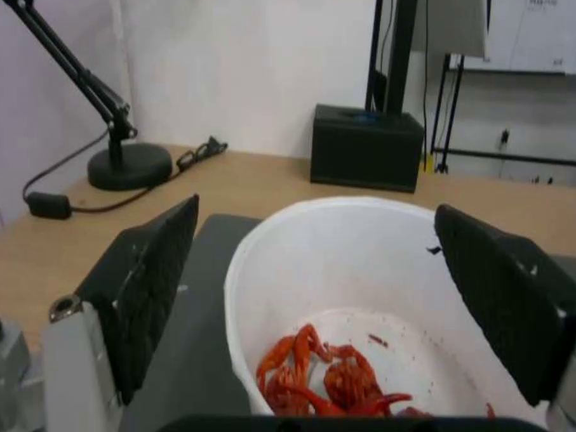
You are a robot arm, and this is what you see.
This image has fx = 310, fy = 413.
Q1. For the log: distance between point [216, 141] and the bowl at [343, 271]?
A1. 0.48 m

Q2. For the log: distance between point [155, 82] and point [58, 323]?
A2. 0.74 m

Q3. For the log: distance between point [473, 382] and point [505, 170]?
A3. 3.07 m

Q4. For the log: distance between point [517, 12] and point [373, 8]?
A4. 2.38 m

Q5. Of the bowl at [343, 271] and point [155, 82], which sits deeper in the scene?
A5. point [155, 82]

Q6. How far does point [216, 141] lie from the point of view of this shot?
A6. 0.71 m

